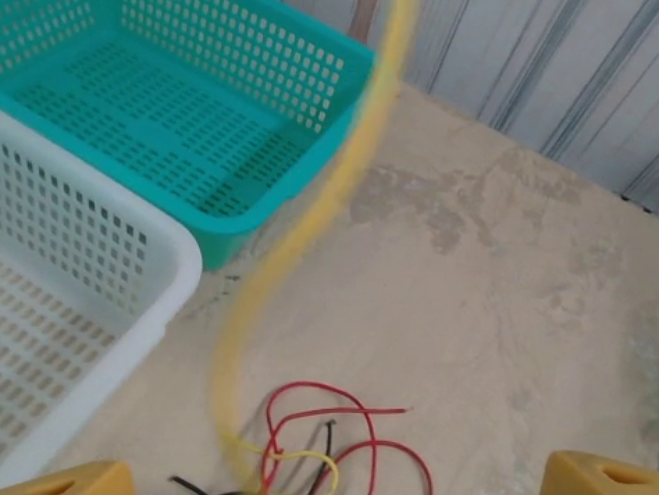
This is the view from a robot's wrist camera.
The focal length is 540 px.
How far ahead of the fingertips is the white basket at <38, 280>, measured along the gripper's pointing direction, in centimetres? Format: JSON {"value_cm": 28.9}
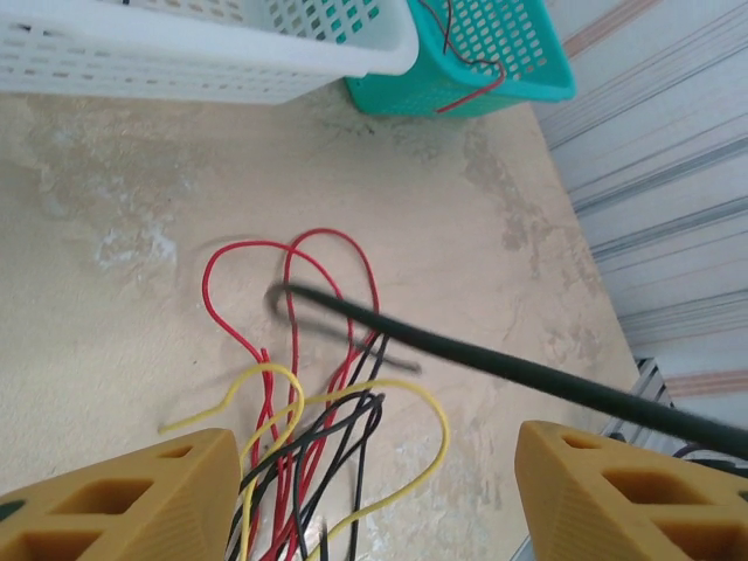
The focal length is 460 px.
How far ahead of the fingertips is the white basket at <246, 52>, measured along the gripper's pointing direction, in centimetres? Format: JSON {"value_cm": 14.6}
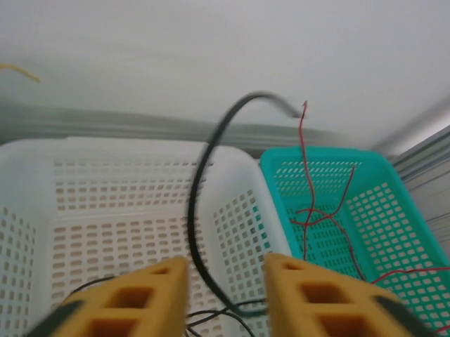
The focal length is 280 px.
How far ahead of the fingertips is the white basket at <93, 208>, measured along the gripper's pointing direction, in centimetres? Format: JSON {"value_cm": 18.9}
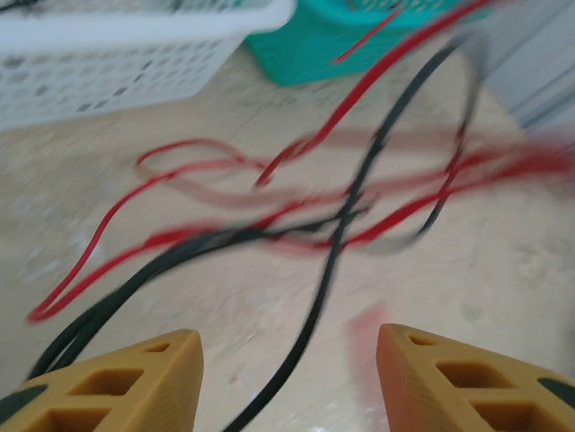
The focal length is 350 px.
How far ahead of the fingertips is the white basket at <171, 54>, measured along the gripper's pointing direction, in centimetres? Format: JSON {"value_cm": 14.7}
